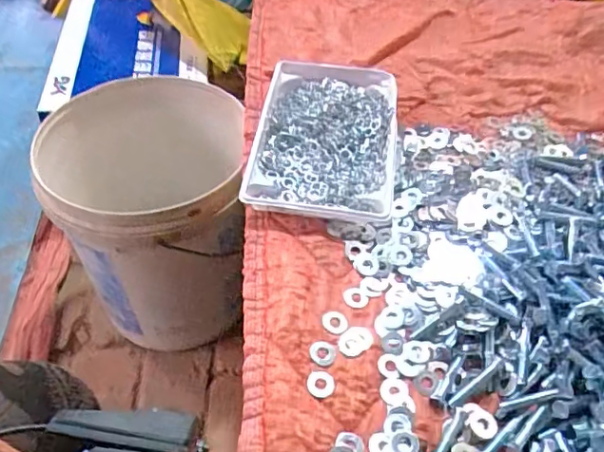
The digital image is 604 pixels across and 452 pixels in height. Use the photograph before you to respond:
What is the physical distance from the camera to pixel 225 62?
945 millimetres

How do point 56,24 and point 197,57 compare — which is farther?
point 56,24

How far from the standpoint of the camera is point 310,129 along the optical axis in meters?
0.61

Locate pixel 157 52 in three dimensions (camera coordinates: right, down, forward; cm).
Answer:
(-25.6, -30.8, 97.7)

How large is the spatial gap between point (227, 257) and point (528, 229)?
1.381 feet

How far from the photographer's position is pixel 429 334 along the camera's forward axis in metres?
0.47

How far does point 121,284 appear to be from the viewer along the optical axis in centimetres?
79.3

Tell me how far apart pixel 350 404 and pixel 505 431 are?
120 mm

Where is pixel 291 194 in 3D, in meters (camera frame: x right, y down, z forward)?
(-0.010, -0.032, 0.552)

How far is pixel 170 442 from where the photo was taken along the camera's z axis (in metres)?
0.28

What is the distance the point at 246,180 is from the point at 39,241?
0.66 meters

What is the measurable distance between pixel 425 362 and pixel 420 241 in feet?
0.39

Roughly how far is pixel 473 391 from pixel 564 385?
7.0 cm

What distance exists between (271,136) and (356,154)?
3.72 inches

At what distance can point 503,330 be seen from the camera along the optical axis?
1.528 ft

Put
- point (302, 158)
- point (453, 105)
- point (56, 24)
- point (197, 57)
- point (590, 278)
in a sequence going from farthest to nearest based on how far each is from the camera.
point (56, 24)
point (197, 57)
point (453, 105)
point (302, 158)
point (590, 278)

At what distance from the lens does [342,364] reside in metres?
0.46

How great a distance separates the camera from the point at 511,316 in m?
0.47

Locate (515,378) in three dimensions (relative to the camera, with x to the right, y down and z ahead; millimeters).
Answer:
(173, 124, 448)

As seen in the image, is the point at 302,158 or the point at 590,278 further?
the point at 302,158

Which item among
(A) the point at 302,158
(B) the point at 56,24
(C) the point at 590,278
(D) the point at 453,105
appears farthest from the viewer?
(B) the point at 56,24

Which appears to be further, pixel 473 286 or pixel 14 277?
pixel 14 277

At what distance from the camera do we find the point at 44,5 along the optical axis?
1337 mm
